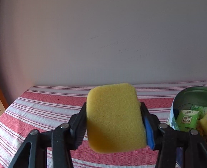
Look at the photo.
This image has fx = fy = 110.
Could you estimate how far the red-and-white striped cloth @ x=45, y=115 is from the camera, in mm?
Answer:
305 mm
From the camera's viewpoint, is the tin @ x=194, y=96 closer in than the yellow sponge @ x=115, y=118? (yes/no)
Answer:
no
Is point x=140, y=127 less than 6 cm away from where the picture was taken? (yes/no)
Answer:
no
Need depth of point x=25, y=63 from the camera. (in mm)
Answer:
483 mm
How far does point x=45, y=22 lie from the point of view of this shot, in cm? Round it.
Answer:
38 cm
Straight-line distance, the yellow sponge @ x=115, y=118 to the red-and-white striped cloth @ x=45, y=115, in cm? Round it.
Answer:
30 cm
